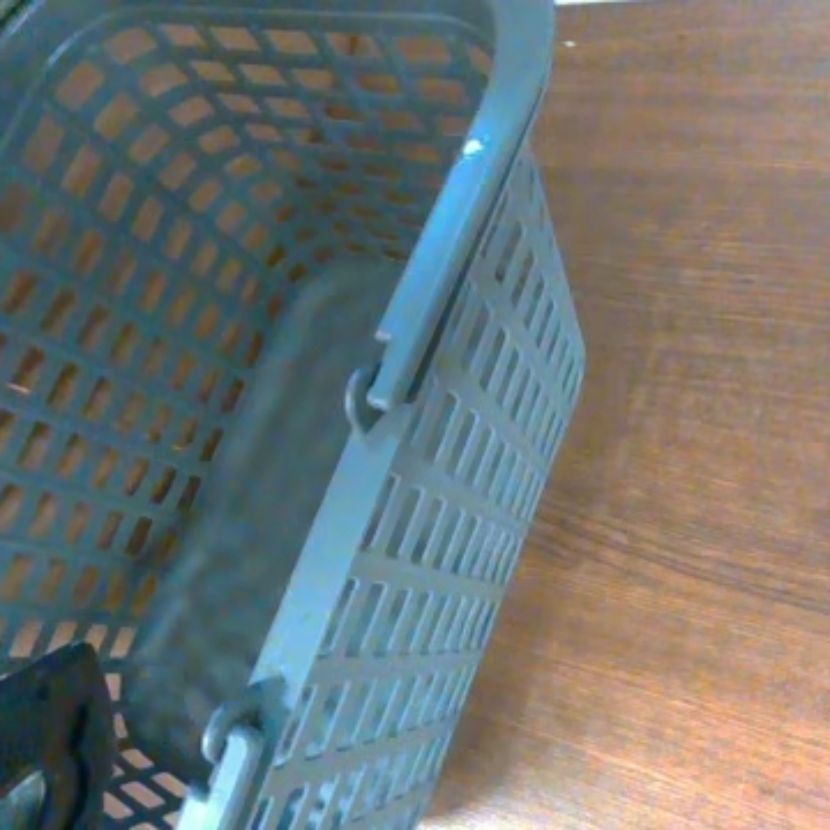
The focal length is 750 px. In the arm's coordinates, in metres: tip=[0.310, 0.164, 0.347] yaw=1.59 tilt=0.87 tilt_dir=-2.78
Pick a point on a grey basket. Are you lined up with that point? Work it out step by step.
Grey basket: at (169, 157)
Spot straight below the gripper: (718, 689)
Offset right in the image ≈ -0.256 m
Offset up in the image ≈ 0.279 m
Image right, in the arm's axes = (cos(yaw), sin(yaw)) = (cos(1.59), sin(1.59)) = (-0.019, 1.000)
Image up, in the arm's axes = (-sin(yaw), cos(yaw)) = (-1.000, -0.019)
Move = offset right × image right + offset up × image up = -0.256 × (-0.019, 1.000) + 0.279 × (-1.000, -0.019) = (-0.274, -0.261) m
Goal = tip + move = (0.310, 0.164) + (-0.274, -0.261) = (0.036, -0.097) m
Distance to move = √((-0.274)² + (-0.261)²) = 0.378 m
Lined up (within 0.02 m)? 0.378 ≥ 0.02, so no
